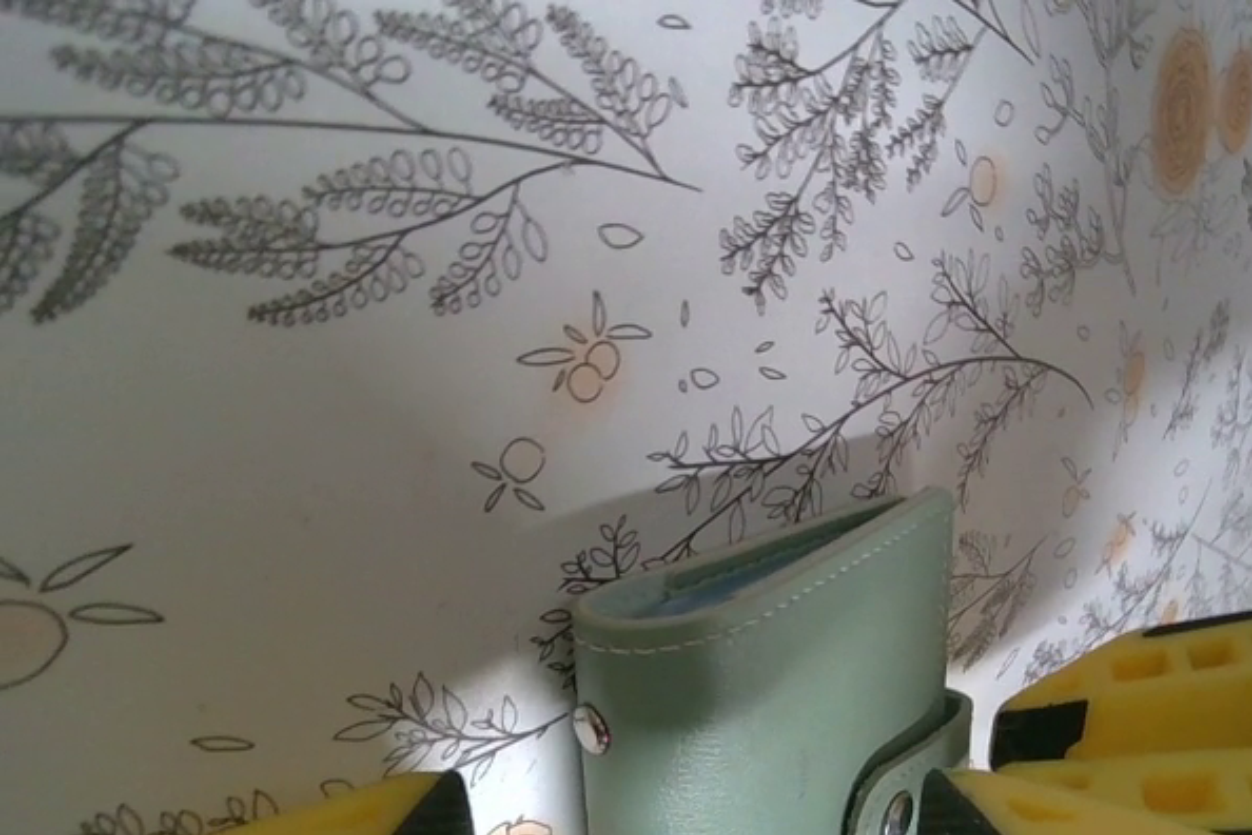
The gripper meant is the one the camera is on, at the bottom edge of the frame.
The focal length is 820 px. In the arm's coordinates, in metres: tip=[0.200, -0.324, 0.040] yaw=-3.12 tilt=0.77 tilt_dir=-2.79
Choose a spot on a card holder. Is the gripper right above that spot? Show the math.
Card holder: pixel (764, 717)
Going straight down, the gripper lands at: (630, 768)
Offset right in the picture ≈ 0.019 m
Offset up in the picture ≈ 0.002 m
Picture right, in the arm's axes = (cos(yaw), sin(yaw)) = (cos(-3.12), sin(-3.12)) = (-1.000, -0.022)
Picture up, in the arm's axes = (-sin(yaw), cos(yaw)) = (0.022, -1.000)
Move = offset right × picture right + offset up × picture up = 0.019 × (-1.000, -0.022) + 0.002 × (0.022, -1.000) = (-0.019, -0.002) m
Goal = tip + move = (0.200, -0.324) + (-0.019, -0.002) = (0.181, -0.326) m
Distance to move = √((-0.019)² + (-0.002)²) = 0.019 m
Lined up (within 0.02 m)? 0.019 < 0.02, so yes
